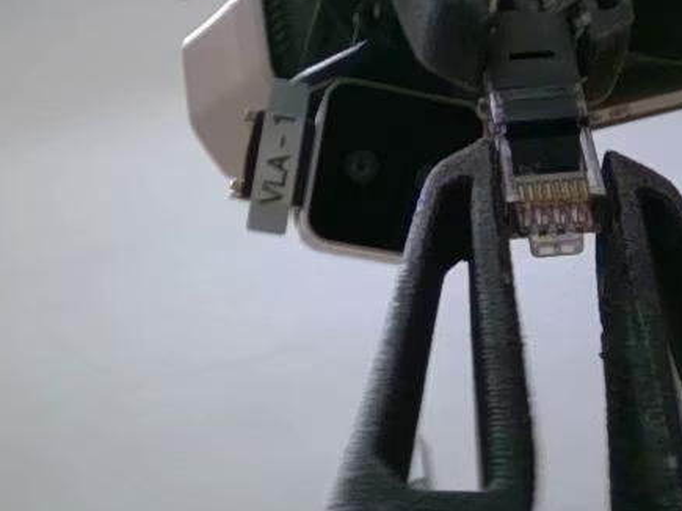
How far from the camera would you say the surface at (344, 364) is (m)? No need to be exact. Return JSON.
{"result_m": 1.8}

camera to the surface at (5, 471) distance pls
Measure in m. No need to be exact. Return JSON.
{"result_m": 1.9}

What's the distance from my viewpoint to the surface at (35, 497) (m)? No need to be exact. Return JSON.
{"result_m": 1.8}

